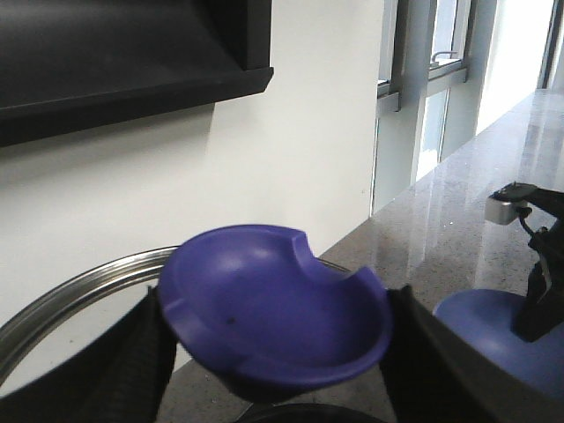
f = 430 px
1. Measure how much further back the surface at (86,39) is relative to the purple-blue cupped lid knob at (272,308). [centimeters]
15.8 centimetres
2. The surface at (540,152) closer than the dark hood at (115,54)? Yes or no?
no
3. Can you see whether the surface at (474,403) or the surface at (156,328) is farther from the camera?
the surface at (156,328)
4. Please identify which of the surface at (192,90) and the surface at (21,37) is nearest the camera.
the surface at (21,37)
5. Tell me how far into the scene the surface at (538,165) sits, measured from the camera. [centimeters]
106.8 centimetres
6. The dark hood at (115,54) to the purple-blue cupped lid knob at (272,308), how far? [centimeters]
24.0 centimetres
